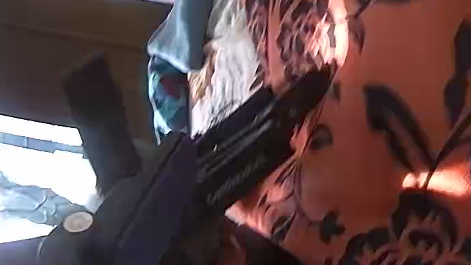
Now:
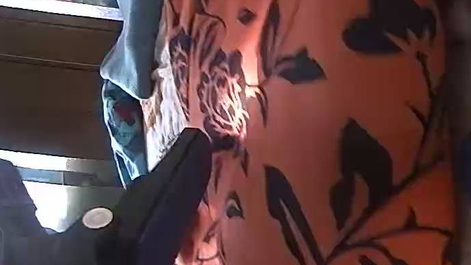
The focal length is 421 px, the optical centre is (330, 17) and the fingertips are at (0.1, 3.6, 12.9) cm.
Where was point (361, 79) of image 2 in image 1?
out of view
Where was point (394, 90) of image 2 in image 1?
out of view
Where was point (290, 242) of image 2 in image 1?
[396, 151]
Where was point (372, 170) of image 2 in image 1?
out of view
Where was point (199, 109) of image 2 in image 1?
[280, 59]
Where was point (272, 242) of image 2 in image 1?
[369, 160]
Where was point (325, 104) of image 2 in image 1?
[438, 11]
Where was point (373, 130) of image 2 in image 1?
out of view
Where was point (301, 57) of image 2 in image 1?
out of view
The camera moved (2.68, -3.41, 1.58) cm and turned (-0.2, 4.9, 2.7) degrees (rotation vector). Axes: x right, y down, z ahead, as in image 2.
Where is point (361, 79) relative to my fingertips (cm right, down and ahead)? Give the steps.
In image 1: out of view, so can't triangulate
Estimated depth ≈ 13.2 cm
Right of the camera = (x - centre x) × depth / focal length = (361 - 330) × 13.2 / 421 = 1.0 cm
Down from the camera = (y - centre y) × depth / focal length = (79 - 17) × 13.2 / 421 = 1.9 cm
From the fingertips = (right, down, depth) - fingertips = (1.0, 1.9, 13.2) - (0.1, 3.6, 12.9) = (0.9, -1.7, 0.3) cm
If I closed now, would that point be between the fingertips? maybe
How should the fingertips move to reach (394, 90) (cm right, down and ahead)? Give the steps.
In image 1: out of view, so can't triangulate
Estimated depth ≈ 12.9 cm
Right of the camera = (x - centre x) × depth / focal length = (394 - 330) × 12.9 / 421 = 2.0 cm
Down from the camera = (y - centre y) × depth / focal length = (90 - 17) × 12.9 / 421 = 2.2 cm
From the fingertips = (right, down, depth) - fingertips = (2.0, 2.2, 12.9) - (0.1, 3.6, 12.9) = (1.9, -1.4, 0.0) cm
If I closed now, would that point be between the fingertips? maybe
